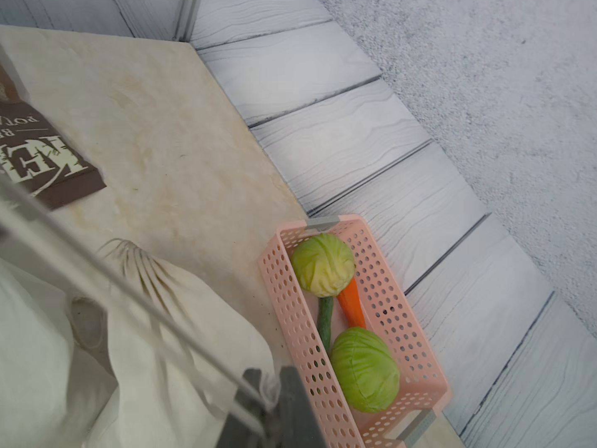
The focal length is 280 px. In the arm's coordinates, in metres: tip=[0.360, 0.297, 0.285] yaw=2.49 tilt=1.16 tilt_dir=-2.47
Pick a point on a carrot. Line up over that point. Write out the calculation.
Carrot: at (348, 299)
Spot straight below the gripper: (141, 412)
Offset right in the image ≈ 0.281 m
Offset up in the image ≈ 0.154 m
Image right, in the arm's axes = (cos(yaw), sin(yaw)) = (cos(2.49), sin(2.49)) = (-0.795, 0.606)
Image up, in the arm's axes = (-sin(yaw), cos(yaw)) = (-0.606, -0.795)
Move = offset right · image right + offset up · image up = 0.281 · (-0.795, 0.606) + 0.154 · (-0.606, -0.795) = (-0.317, 0.048) m
New position = tip + move = (0.360, 0.297) + (-0.317, 0.048) = (0.043, 0.345) m
Distance to move = √((-0.317)² + 0.048²) = 0.321 m
Already lined up (within 0.02 m)? 0.321 ≥ 0.02, so no
